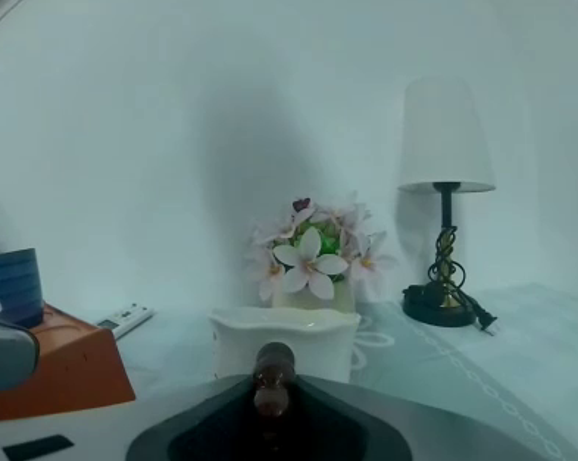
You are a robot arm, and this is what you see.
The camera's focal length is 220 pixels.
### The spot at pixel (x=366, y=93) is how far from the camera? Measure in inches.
15 inches

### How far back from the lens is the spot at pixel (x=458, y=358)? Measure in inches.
8 inches

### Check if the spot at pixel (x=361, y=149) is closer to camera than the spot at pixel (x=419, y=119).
no

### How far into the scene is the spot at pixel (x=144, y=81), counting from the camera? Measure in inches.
15 inches

